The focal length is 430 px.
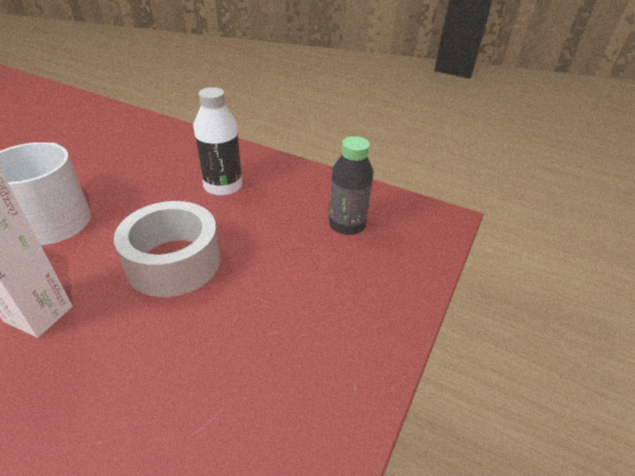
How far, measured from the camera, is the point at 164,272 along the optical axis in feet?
1.411

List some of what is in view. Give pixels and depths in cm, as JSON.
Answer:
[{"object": "mug", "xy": [47, 193], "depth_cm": 47.3}, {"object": "bottle", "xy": [217, 144], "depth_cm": 54.2}]

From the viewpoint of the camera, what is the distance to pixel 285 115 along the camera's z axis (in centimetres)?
214.0

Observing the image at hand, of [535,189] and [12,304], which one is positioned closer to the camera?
[12,304]

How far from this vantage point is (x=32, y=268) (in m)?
0.382

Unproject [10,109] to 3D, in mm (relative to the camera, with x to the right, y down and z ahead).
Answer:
(-541, -226, 762)

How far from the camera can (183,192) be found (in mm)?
594

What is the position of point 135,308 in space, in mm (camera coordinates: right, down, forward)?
(-185, 72, 440)

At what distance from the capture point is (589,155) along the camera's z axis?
6.399 ft

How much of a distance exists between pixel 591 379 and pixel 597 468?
0.232 m

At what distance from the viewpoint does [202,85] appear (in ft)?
7.804

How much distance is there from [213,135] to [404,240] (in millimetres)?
269

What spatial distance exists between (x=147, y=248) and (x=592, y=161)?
202.9cm

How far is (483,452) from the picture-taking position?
94.2cm

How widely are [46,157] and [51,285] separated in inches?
7.90

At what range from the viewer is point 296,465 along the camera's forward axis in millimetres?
332

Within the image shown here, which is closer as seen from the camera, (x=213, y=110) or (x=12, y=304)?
(x=12, y=304)

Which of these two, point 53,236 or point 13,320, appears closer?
point 13,320
